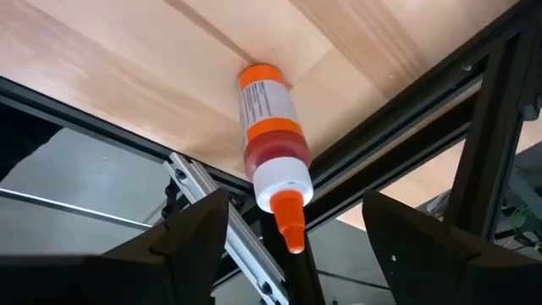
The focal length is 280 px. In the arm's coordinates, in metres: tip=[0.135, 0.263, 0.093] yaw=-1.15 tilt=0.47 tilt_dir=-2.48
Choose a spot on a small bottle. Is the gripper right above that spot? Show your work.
Small bottle: pixel (277, 156)
Where the gripper would land: (281, 123)
Gap right in the picture ≈ -0.004 m
Gap up in the picture ≈ -0.006 m
Picture right, in the arm's axes = (cos(yaw), sin(yaw)) = (cos(-1.15), sin(-1.15)) = (0.408, -0.913)
Picture up, in the arm's axes = (-sin(yaw), cos(yaw)) = (0.913, 0.408)
Move = gap right × picture right + gap up × picture up = -0.004 × (0.408, -0.913) + (-0.006) × (0.913, 0.408) = (-0.007, 0.001) m
Goal = tip + move = (0.135, 0.263) + (-0.007, 0.001) = (0.128, 0.264) m
Length of the move = √((-0.007)² + 0.001²) = 0.007 m
Lined up (within 0.02 m)? 0.007 < 0.02, so yes
